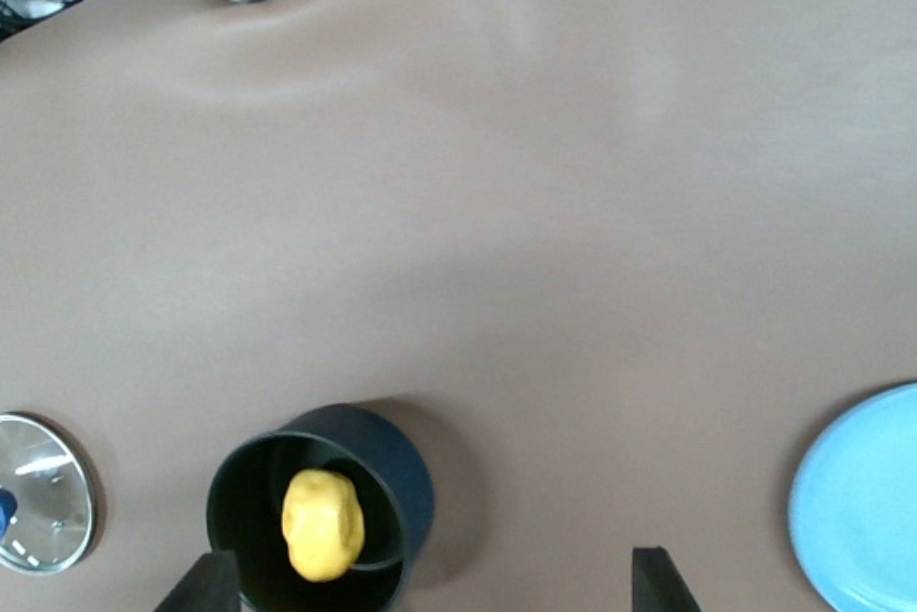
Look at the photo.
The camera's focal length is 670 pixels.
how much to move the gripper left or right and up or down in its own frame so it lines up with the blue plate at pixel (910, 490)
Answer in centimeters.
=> Move 31.6 centimeters right and 9.7 centimeters down.
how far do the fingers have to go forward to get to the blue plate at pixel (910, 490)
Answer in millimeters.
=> Estimated 288 millimeters.
